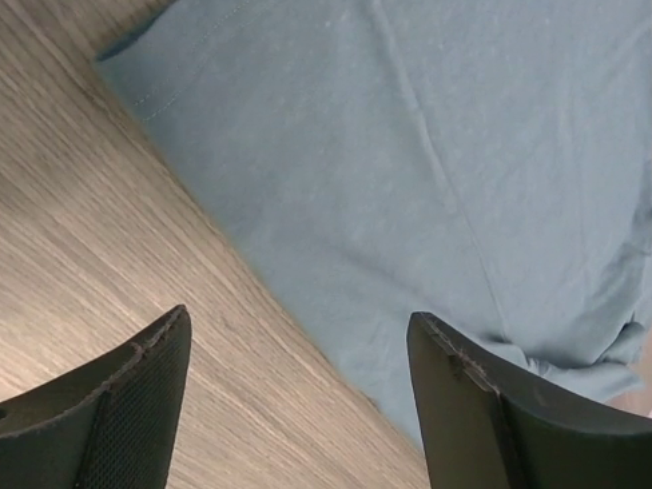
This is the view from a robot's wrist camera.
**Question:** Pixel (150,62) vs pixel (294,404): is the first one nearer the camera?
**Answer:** Yes

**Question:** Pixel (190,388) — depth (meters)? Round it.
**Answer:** 0.23 meters

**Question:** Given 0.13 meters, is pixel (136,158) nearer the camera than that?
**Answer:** No

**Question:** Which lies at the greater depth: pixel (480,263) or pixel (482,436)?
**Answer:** Pixel (480,263)

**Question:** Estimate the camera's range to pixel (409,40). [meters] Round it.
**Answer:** 0.25 meters

